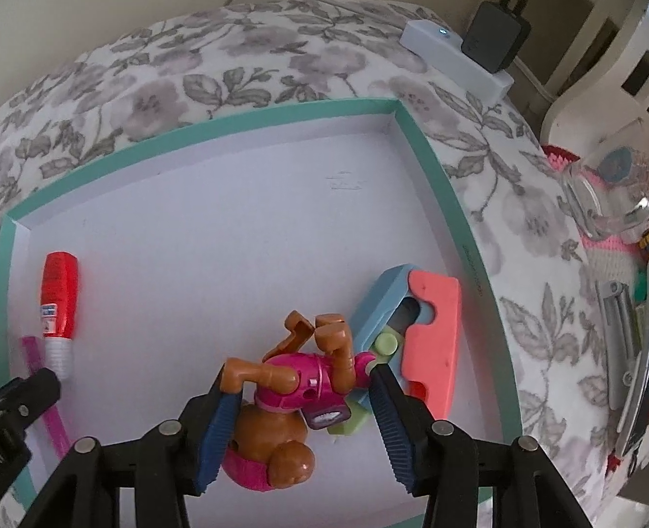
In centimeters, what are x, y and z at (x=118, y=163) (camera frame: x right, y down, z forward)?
(-12.4, -6.5, 14.7)

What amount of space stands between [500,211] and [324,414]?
0.18m

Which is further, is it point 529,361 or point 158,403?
point 529,361

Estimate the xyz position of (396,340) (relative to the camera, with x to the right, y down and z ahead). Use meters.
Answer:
(0.032, 0.033, 0.129)

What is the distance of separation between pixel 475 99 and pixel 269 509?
345 millimetres

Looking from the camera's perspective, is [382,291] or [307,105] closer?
[382,291]

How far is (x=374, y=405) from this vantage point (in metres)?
0.10

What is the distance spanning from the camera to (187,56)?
0.22 meters

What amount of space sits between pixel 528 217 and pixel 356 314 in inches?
6.20

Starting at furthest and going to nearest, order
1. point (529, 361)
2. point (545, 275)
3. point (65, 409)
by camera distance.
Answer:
1. point (545, 275)
2. point (529, 361)
3. point (65, 409)

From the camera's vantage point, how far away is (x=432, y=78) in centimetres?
22.9

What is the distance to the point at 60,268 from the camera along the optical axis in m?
0.13

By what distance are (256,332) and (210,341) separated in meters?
0.02

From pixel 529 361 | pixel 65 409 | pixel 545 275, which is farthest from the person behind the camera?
pixel 545 275

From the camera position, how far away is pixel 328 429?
0.12 m

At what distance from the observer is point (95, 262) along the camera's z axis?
5.74 inches

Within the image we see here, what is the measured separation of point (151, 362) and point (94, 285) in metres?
0.06

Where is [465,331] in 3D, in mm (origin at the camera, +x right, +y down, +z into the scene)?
(78, 35, 150)

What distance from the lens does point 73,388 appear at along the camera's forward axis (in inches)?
4.70

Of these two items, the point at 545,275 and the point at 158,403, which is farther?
the point at 545,275

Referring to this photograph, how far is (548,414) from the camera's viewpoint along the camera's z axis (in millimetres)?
141

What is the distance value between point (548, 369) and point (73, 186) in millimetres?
335

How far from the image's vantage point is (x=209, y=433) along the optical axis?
2.72 inches
